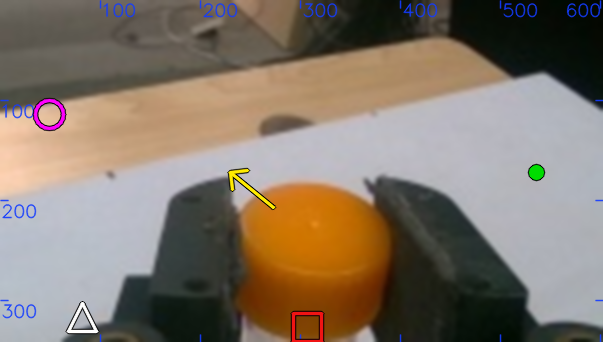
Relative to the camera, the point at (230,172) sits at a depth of 0.408 m.
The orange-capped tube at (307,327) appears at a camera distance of 0.097 m.
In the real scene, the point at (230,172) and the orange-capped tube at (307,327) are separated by 0.315 m, point to point.
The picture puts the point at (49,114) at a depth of 0.441 m.
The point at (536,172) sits 0.489 m from the camera.
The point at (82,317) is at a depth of 0.299 m.
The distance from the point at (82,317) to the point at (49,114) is 0.187 m.
